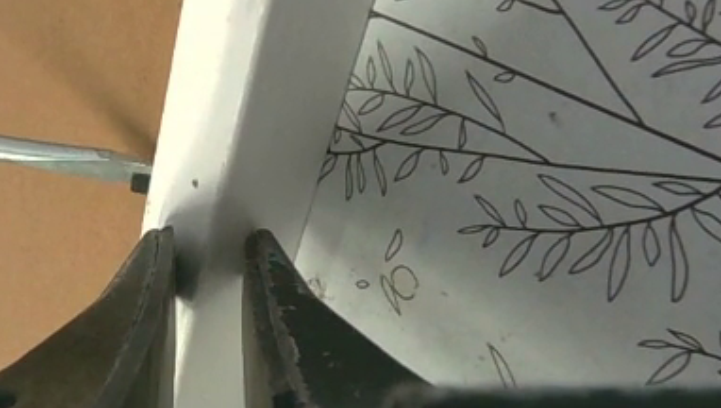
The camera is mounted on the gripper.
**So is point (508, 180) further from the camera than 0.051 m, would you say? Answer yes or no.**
yes

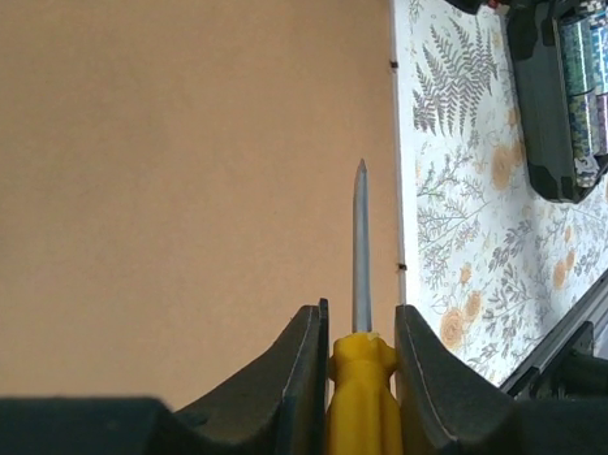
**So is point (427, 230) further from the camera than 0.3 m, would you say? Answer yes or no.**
yes

